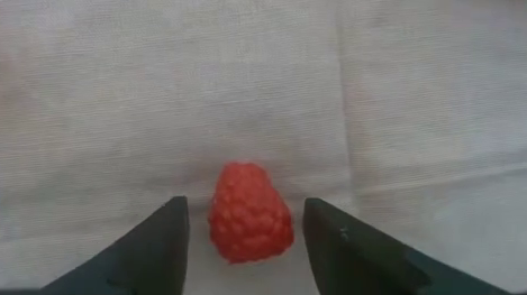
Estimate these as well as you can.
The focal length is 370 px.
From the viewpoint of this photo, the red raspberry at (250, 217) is 0.095 m away.
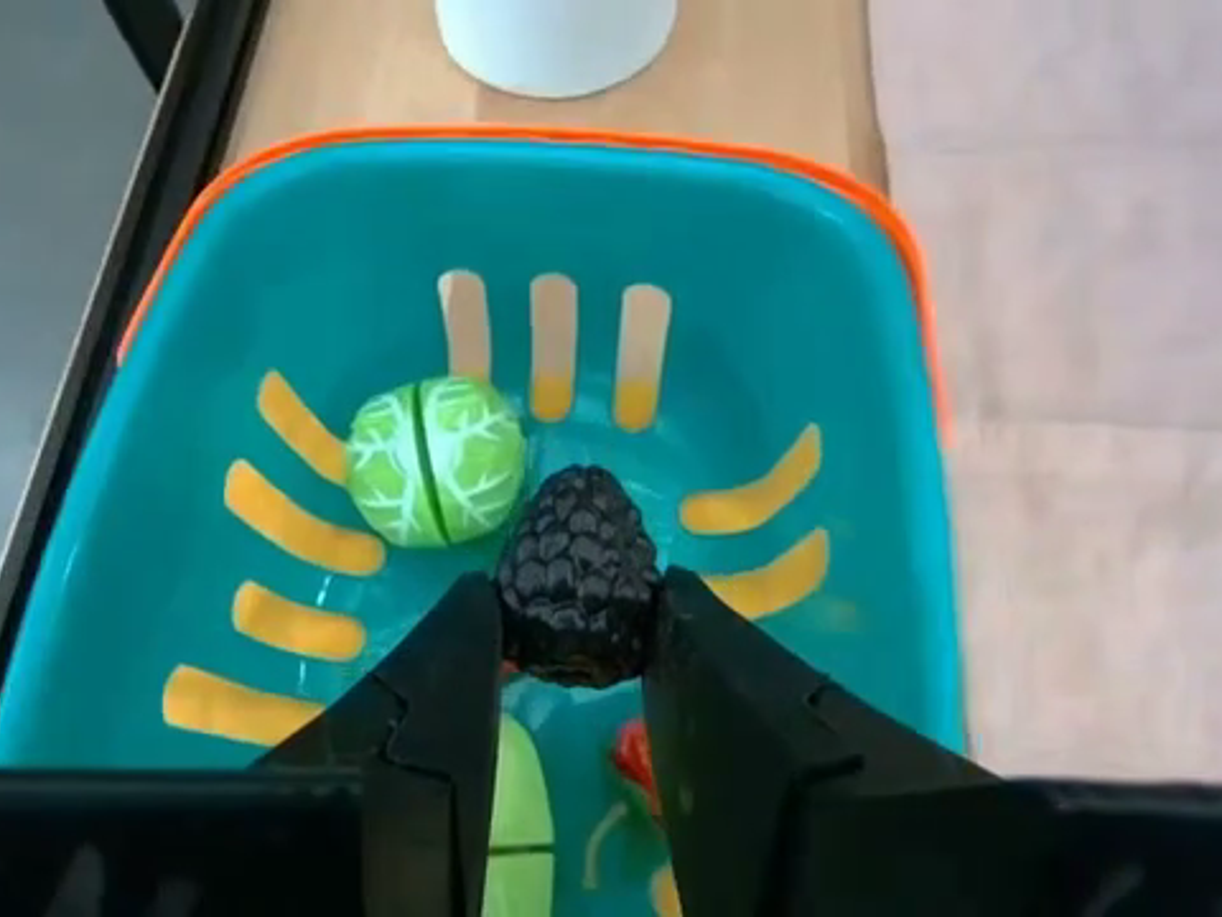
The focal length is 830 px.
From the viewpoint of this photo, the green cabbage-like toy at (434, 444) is 0.220 m away.
